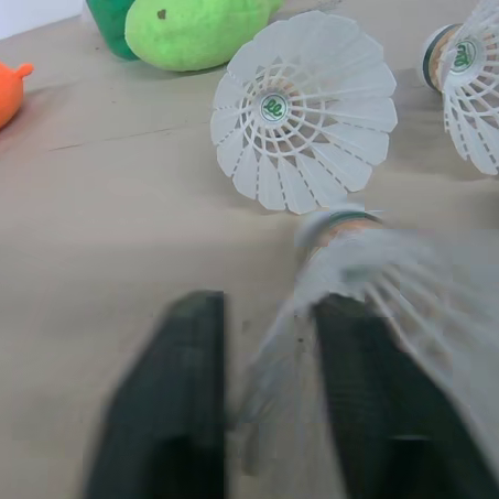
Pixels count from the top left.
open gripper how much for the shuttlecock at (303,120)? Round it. 3 in.
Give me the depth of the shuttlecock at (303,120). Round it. 7 in.
